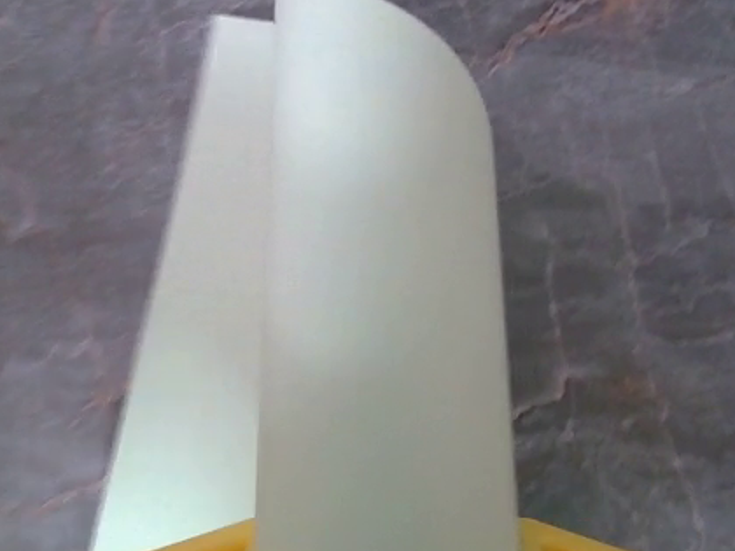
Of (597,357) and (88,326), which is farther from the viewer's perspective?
(88,326)

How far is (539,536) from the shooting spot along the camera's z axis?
81 mm

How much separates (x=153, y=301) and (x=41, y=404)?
0.047 meters

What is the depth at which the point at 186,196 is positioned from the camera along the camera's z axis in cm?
15.9

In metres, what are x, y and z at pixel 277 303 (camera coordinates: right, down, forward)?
(-0.009, 0.003, 0.070)

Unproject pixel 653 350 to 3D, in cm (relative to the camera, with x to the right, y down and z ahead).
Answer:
(5.1, 1.3, 11.9)

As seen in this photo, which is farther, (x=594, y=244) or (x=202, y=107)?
(x=202, y=107)

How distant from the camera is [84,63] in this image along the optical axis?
6.74 inches

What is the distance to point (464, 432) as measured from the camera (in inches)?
2.58

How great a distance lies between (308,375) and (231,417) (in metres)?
0.095

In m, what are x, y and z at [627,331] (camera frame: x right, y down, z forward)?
(0.046, 0.010, 0.120)

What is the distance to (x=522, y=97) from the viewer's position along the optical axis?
0.417 feet

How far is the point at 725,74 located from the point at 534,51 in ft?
0.108

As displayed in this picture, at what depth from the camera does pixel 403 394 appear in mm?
64

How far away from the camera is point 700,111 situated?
0.115 metres

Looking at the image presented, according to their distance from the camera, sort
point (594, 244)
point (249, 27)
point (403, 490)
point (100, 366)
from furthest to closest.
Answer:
point (100, 366), point (249, 27), point (594, 244), point (403, 490)

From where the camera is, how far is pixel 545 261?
0.126 m

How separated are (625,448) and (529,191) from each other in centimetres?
5.0

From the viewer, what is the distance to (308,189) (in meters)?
0.071

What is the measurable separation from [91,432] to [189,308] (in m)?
0.045

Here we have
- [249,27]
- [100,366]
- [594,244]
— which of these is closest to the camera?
[594,244]

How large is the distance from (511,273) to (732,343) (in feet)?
0.131

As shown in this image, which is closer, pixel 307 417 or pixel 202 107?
pixel 307 417
